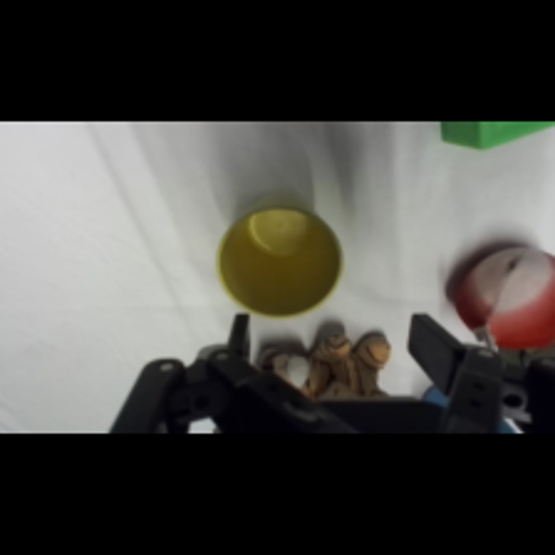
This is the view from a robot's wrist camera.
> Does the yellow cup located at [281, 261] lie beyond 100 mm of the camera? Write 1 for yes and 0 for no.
1
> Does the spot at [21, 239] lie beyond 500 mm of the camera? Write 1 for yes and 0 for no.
0
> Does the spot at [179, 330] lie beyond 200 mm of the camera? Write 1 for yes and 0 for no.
1
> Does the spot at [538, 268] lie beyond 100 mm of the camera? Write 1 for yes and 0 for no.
1
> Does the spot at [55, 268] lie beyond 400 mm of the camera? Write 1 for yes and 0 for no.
0
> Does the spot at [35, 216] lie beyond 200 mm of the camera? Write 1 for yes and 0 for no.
1
